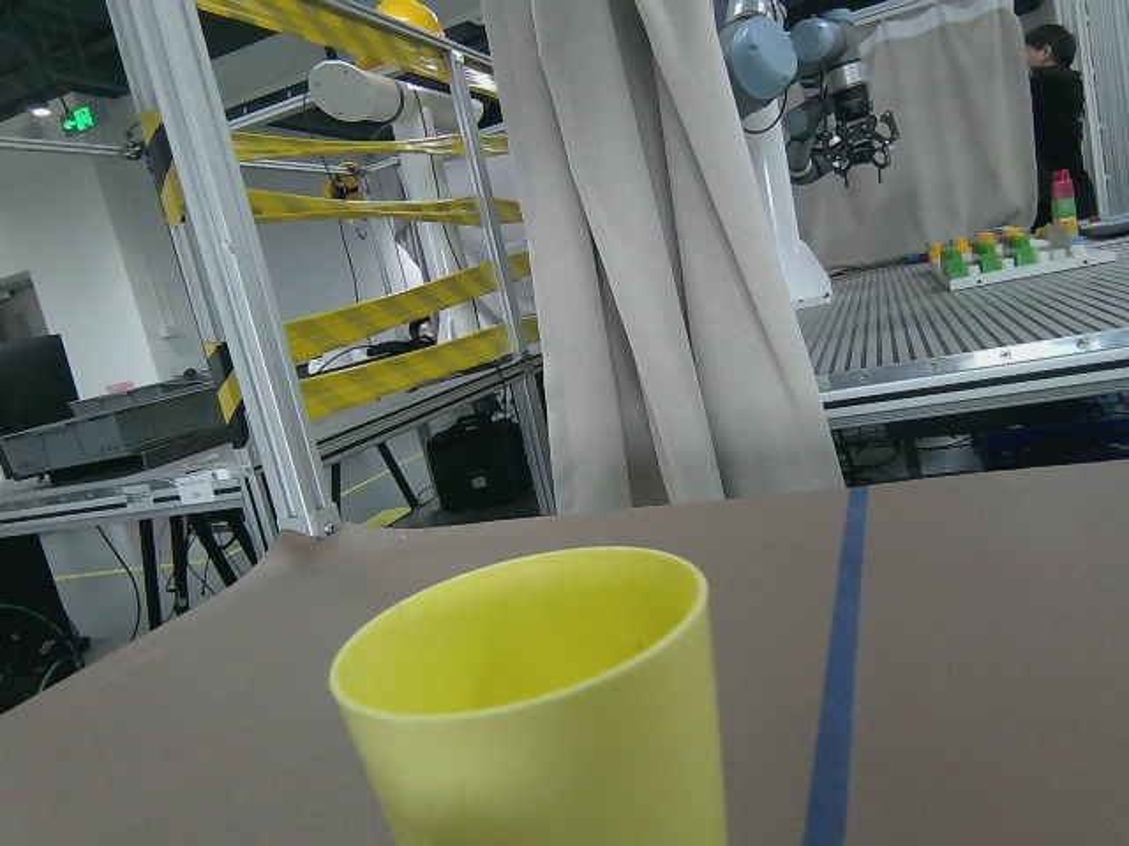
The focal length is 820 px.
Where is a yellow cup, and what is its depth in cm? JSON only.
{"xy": [526, 704], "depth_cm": 13.1}
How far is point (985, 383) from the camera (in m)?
1.011
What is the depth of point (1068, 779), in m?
0.214
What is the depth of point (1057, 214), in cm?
176.5
